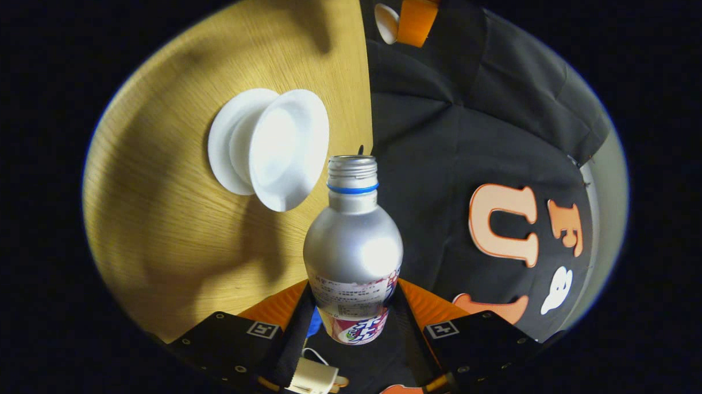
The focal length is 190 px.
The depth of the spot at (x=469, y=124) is 47.6 centimetres.
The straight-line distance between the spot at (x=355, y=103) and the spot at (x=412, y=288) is 37.2 centimetres.
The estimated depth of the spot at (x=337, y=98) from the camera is 25.2 centimetres.
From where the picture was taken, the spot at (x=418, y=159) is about 50.8 centimetres away.
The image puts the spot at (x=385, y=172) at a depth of 53.2 centimetres.
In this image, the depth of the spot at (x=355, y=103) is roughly 33.7 centimetres.
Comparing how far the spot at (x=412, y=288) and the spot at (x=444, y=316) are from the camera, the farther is the spot at (x=412, y=288).
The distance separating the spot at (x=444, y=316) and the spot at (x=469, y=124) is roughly 63.7 centimetres.
